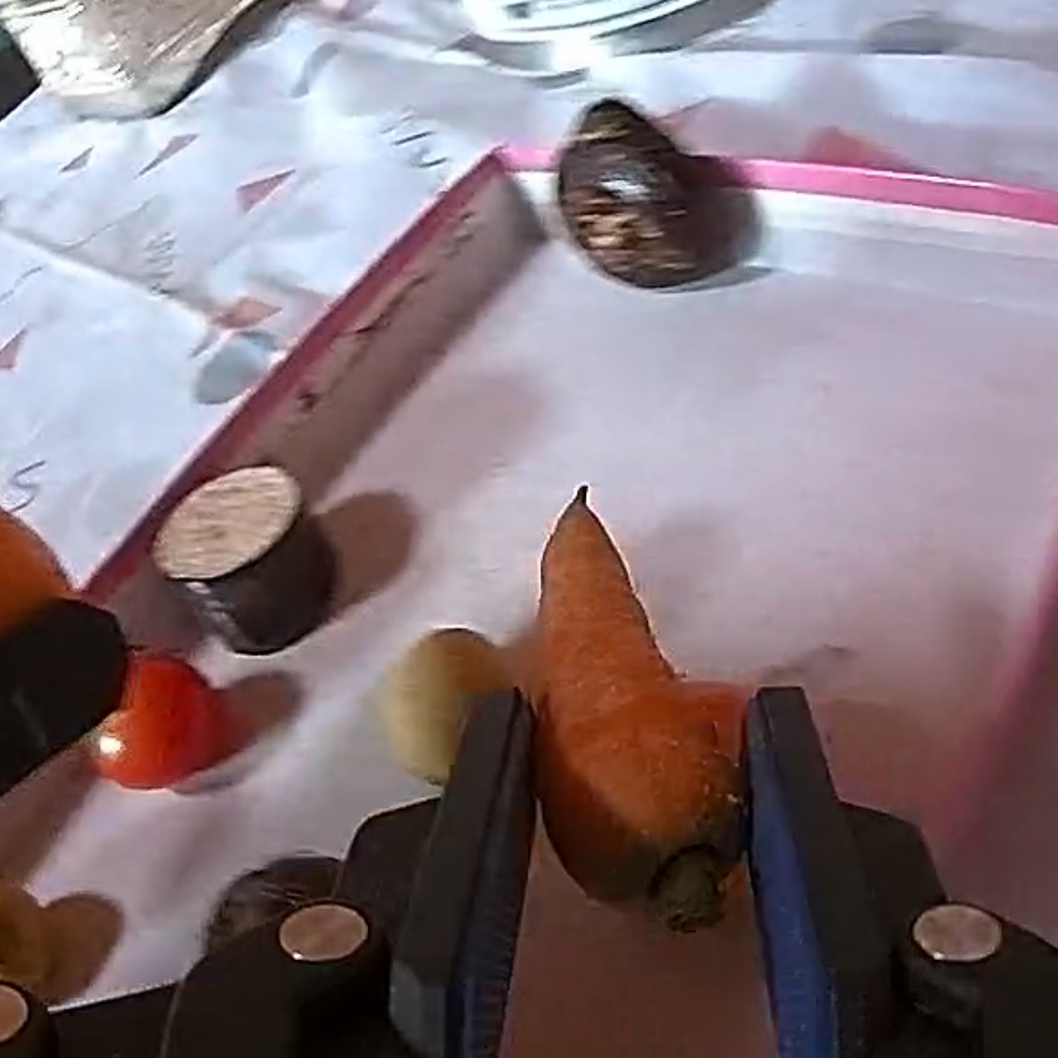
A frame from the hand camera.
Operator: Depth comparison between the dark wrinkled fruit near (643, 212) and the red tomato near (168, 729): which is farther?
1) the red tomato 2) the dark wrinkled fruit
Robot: 2
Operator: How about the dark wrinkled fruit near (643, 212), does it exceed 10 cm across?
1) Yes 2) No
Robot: 2
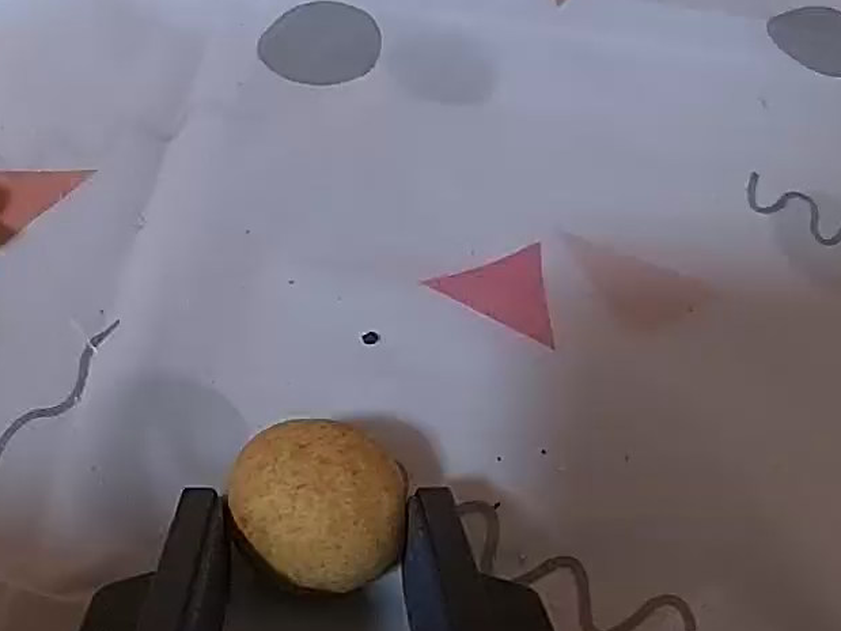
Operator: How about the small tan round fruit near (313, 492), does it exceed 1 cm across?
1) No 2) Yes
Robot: 2
